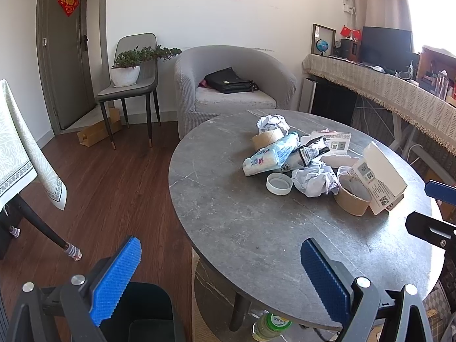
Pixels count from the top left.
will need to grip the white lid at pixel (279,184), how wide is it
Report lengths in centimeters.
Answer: It's about 3.2 centimeters across.
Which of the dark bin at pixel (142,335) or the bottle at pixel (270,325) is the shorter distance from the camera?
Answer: Closer: the bottle
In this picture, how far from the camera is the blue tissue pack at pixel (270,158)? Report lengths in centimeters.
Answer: The depth is 21.1 centimeters.
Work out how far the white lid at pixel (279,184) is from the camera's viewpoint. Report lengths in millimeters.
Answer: I'd estimate 234 millimeters.
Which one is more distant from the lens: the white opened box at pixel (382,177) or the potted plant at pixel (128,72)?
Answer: The potted plant sits farther back.
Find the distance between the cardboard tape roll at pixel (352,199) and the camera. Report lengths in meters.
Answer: Estimated at 0.189 meters.
